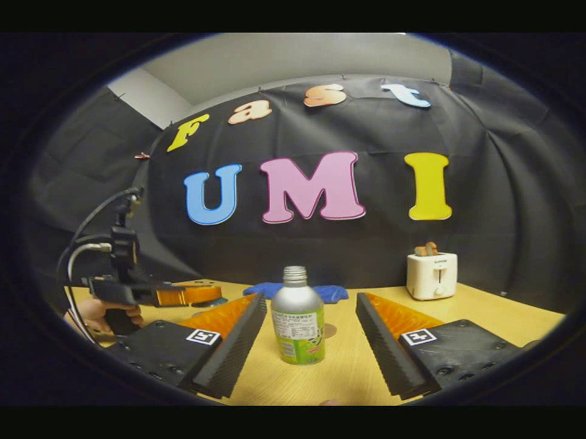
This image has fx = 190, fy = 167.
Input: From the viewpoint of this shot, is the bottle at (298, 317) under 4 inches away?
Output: no
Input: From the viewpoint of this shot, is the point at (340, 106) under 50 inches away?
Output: yes
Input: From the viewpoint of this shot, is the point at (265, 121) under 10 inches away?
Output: no
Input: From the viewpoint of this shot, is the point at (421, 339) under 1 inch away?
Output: no
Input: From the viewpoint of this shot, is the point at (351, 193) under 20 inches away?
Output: no
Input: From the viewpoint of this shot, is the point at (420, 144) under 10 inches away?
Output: no
